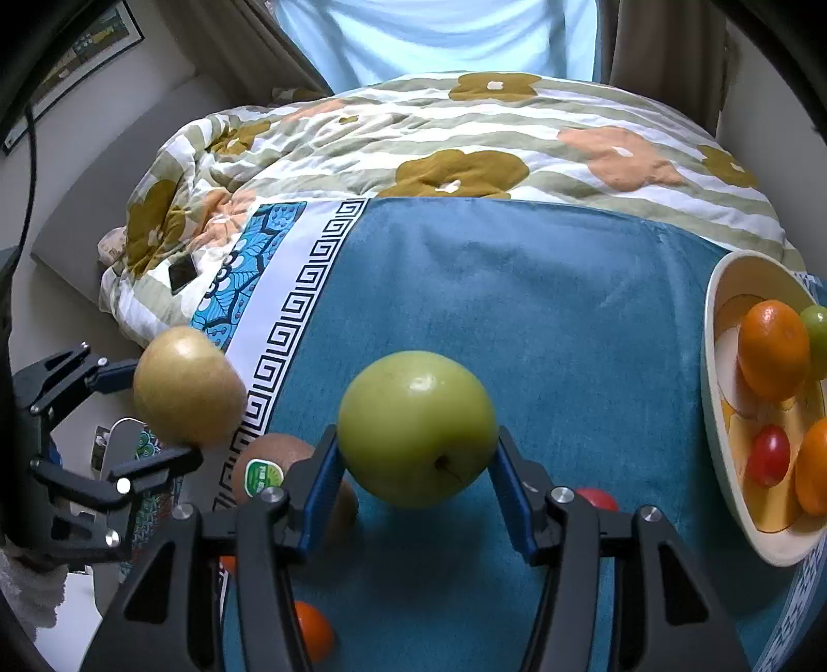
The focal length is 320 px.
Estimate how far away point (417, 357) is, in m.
0.101
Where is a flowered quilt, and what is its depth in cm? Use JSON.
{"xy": [515, 136], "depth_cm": 52.9}
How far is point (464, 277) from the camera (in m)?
0.186
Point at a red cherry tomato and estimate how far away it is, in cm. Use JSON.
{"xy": [604, 500], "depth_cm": 10.1}
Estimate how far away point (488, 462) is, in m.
0.099
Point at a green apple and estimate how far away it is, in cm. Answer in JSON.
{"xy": [417, 421], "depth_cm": 8.6}
